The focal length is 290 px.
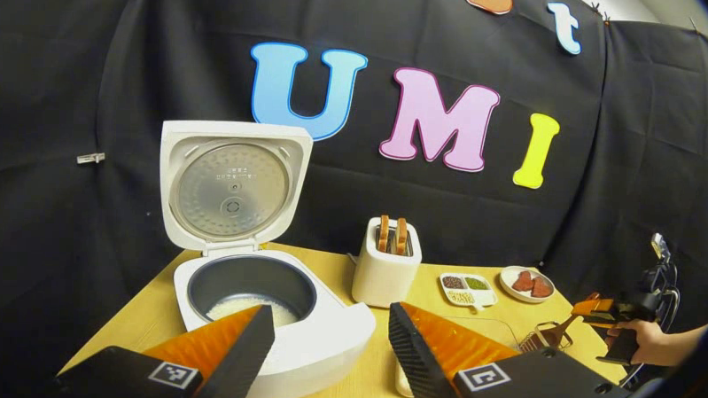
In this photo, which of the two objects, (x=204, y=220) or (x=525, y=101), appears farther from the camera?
(x=525, y=101)

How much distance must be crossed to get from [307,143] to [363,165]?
37.7 cm

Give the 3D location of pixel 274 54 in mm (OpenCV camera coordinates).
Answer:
(-211, -445, 655)

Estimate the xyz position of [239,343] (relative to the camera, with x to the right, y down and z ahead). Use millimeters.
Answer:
(-48, 74, 102)

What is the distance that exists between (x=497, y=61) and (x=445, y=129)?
32.8cm

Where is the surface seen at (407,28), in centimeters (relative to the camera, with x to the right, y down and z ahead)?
(16.7, -54.8, 66.7)

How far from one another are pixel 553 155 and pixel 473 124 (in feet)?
1.29

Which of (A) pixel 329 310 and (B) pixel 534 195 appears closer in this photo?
(A) pixel 329 310

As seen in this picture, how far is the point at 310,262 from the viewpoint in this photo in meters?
0.75

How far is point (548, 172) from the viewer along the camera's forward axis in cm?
87.4

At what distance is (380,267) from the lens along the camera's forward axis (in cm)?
56.0

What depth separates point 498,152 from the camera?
0.82m

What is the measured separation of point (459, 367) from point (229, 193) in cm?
40.7

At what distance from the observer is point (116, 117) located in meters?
0.60

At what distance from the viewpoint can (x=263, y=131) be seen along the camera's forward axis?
37.9 centimetres

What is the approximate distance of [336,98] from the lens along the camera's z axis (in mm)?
722

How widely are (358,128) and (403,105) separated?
0.493ft

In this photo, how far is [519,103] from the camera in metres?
0.77

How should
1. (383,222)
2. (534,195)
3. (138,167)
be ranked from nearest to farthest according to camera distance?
(383,222) < (138,167) < (534,195)

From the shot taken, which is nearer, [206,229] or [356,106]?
[206,229]

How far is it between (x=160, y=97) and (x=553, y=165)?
4.444 feet

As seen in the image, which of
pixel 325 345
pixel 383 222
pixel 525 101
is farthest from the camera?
pixel 525 101

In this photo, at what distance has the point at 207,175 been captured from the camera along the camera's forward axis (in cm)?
36.6
